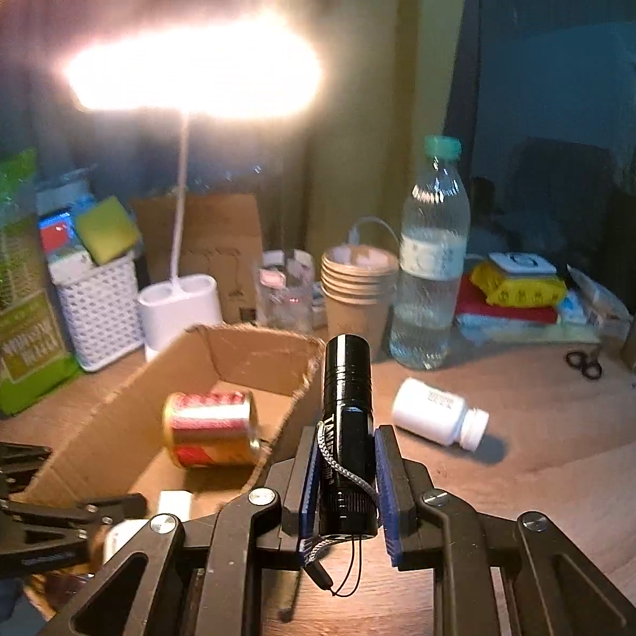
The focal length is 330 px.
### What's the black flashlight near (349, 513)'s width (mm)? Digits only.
18

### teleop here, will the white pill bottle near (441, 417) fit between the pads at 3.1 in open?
yes

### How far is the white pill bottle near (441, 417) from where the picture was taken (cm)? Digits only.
24.4

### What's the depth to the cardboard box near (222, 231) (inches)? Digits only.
12.7

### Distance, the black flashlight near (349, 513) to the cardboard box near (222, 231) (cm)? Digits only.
31.9

